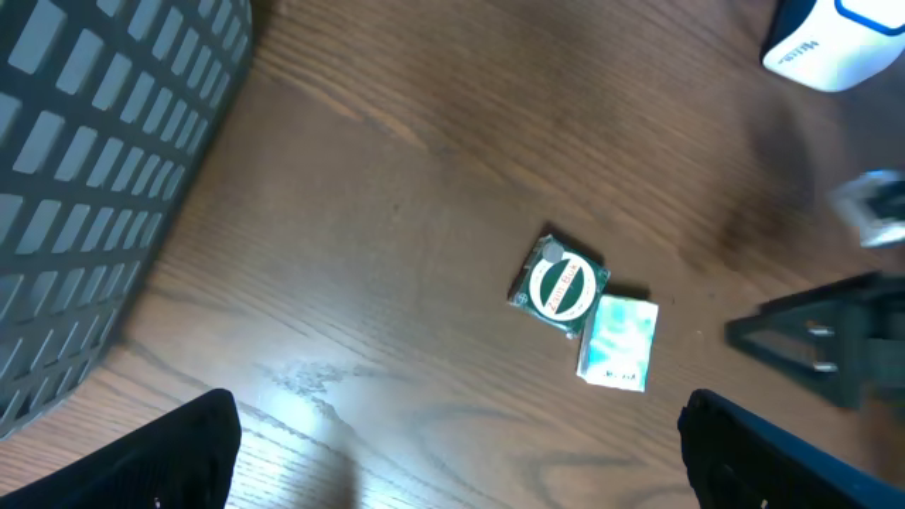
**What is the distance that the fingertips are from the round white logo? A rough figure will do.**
~30 centimetres

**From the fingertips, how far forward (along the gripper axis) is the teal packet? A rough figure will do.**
~24 centimetres

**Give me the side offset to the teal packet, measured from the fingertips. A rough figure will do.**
right by 13 centimetres

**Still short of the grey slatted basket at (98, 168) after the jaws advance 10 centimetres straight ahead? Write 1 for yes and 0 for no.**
1

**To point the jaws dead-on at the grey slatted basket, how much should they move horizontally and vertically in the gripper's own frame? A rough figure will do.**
left by 18 centimetres, then up by 1 centimetre

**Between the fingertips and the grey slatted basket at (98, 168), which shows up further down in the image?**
the fingertips

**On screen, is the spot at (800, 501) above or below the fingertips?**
below

